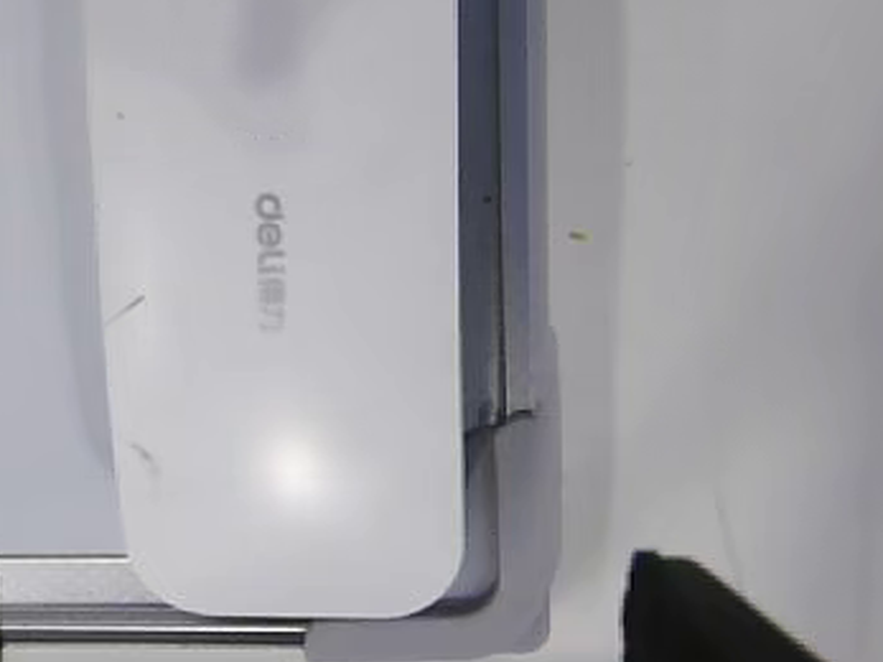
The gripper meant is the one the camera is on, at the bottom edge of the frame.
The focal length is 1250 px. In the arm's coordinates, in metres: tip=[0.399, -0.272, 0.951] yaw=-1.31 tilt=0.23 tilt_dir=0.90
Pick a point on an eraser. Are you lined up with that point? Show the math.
Eraser: pixel (278, 227)
Spot straight below the gripper: (364, 404)
Offset right in the image ~ -0.015 m
Offset up in the image ~ 0.029 m
Image right, in the arm's axes = (cos(yaw), sin(yaw)) = (cos(-1.31), sin(-1.31)) = (0.258, -0.966)
Image up, in the arm's axes = (-sin(yaw), cos(yaw)) = (0.966, 0.258)
Move = offset right * image right + offset up * image up = -0.015 * (0.258, -0.966) + 0.029 * (0.966, 0.258) = (0.024, 0.022) m
New position = tip + move = (0.399, -0.272) + (0.024, 0.022) = (0.423, -0.250) m
Length of the move = sqrt(0.024**2 + 0.022**2) = 0.033 m
Lined up (within 0.02 m)? 0.033 >= 0.02, so no
